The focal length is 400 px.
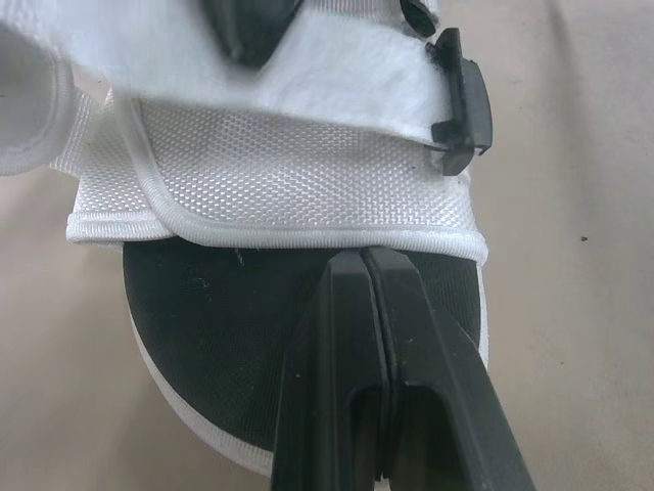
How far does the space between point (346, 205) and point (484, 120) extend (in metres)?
0.036

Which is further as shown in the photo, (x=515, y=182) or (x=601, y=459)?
(x=515, y=182)

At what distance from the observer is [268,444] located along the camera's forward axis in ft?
0.264

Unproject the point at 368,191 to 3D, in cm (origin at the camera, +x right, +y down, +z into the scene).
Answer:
(1.0, -1.3, 10.0)

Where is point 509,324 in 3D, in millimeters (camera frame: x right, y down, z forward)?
(47, 21, 104)

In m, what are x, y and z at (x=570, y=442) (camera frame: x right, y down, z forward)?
(0.052, 0.043, 0.086)

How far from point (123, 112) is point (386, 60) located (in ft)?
0.228

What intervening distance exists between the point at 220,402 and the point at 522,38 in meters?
0.205

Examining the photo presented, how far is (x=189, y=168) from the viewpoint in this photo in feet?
0.322

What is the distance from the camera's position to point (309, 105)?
0.075 meters

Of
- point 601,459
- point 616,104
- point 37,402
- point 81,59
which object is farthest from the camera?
point 616,104

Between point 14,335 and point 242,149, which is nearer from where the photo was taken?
point 242,149

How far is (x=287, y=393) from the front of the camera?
0.061m

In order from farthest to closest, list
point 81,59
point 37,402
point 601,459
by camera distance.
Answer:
point 37,402 → point 601,459 → point 81,59

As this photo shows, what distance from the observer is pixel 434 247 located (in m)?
0.099

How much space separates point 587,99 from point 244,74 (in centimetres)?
14.9

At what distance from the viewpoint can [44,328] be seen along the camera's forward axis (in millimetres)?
125

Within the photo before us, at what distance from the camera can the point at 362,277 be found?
0.252 feet

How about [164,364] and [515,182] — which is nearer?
[164,364]

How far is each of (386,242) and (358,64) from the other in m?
0.040

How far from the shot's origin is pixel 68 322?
12.5 cm

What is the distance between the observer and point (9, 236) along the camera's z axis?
0.155 meters

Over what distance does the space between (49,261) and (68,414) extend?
0.205ft
